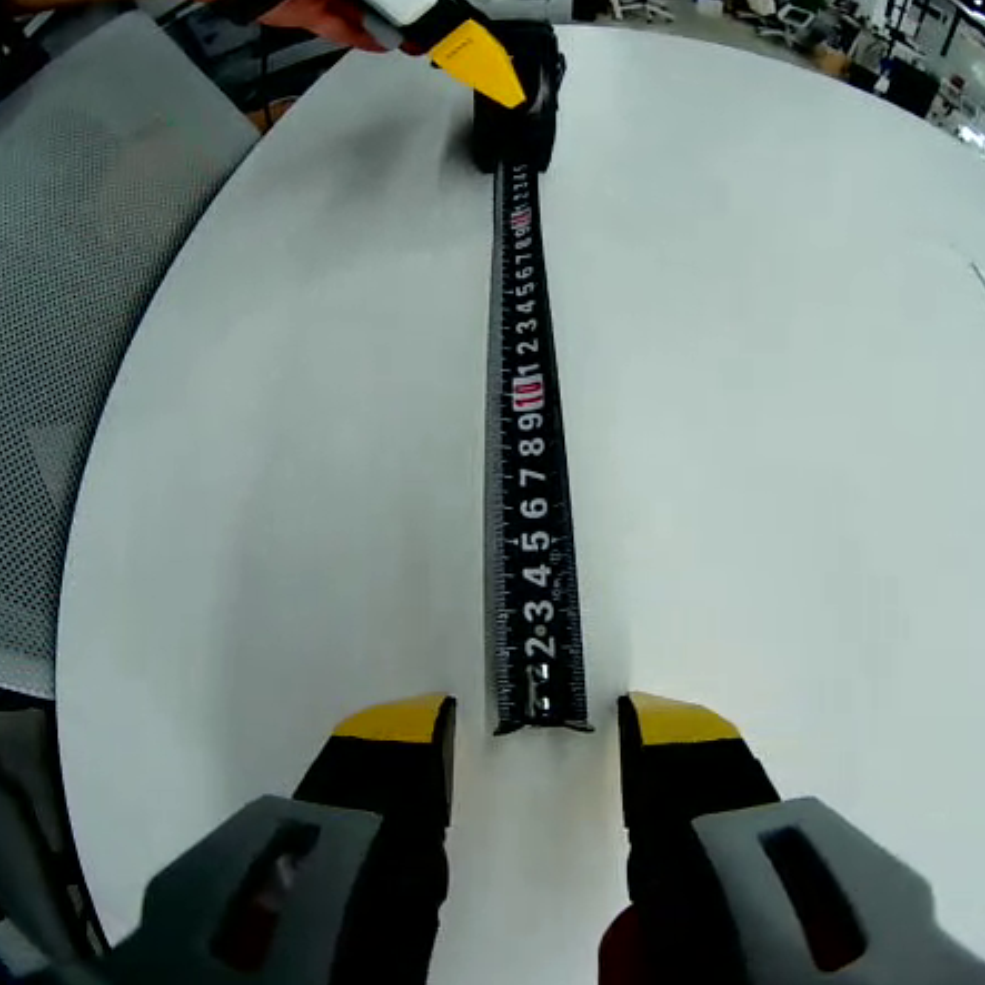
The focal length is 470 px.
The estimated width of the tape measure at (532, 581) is 0.023 meters.
